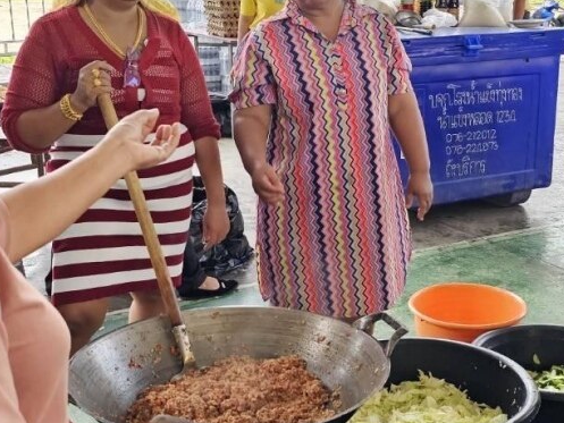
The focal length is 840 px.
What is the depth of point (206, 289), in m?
4.473
